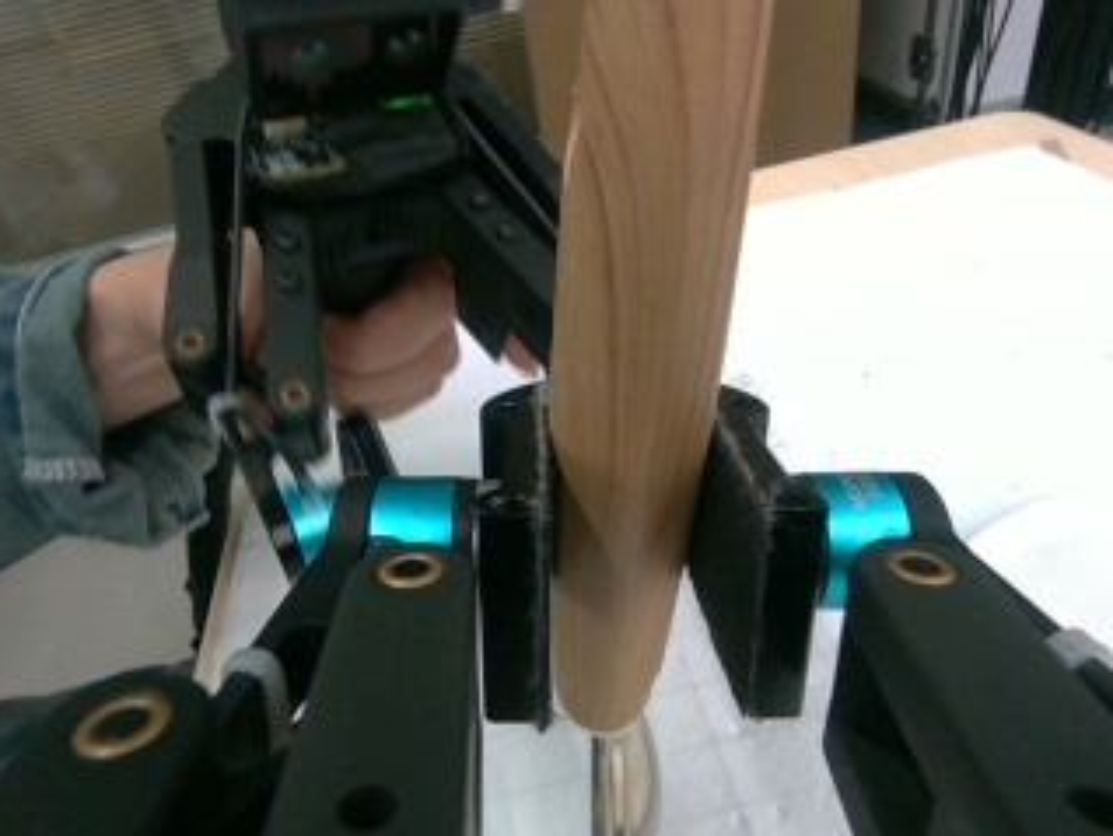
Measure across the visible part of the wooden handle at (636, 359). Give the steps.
Real span ≈ 1.7 cm
Edges: (554, 349), (717, 370)
Apparent span = √((717 − 554)² + (370 − 349)²) = 164 px
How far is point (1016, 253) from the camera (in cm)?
40.3
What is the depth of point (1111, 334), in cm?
33.7
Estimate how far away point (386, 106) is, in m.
0.178
